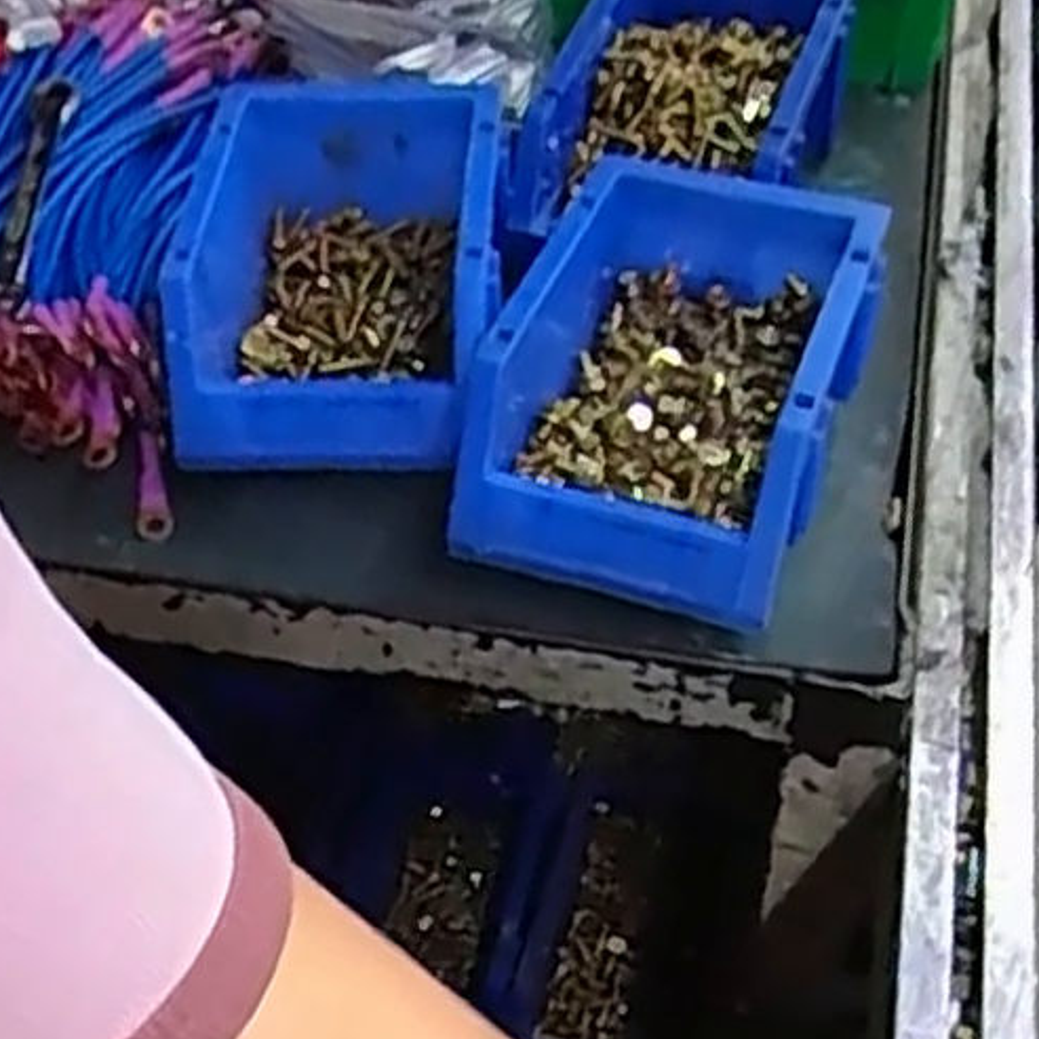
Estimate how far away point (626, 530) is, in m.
0.460
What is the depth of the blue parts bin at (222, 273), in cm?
53.4
